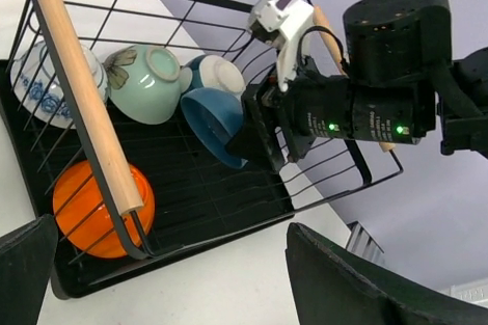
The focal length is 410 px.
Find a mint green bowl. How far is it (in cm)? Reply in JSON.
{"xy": [142, 72], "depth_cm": 52.2}
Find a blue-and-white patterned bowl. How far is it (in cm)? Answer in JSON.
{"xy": [41, 100], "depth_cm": 44.2}
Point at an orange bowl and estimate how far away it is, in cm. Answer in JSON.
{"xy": [85, 222], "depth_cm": 41.1}
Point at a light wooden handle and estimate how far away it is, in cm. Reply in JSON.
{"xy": [99, 126], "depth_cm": 29.0}
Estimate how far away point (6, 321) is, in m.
0.11
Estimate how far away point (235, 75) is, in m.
0.61
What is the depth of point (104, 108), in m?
0.30
